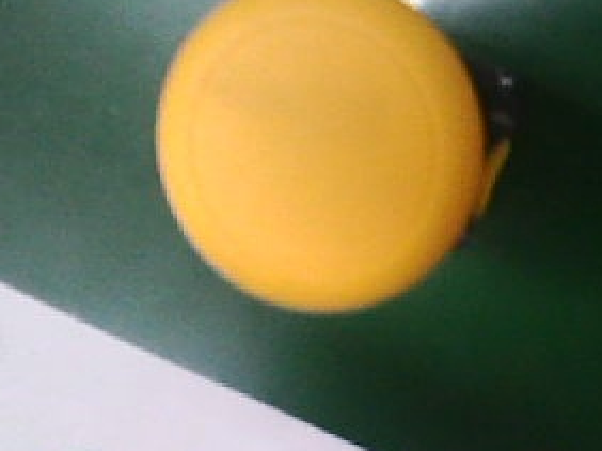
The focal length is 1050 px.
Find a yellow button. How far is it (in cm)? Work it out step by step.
Position in the image: (321, 131)
Edge pixels: (158, 158), (483, 130)
Size in pixels = √((483 − 158)² + (158 − 130)²) = 326 px
Actual size ≈ 3.3 cm
Distance = focal length × actual size ÷ size in pixels = 1050 × 3.3 ÷ 326 = 10.6 cm
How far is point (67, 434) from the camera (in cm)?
28.9
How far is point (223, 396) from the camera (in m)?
0.282
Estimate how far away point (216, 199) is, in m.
0.104
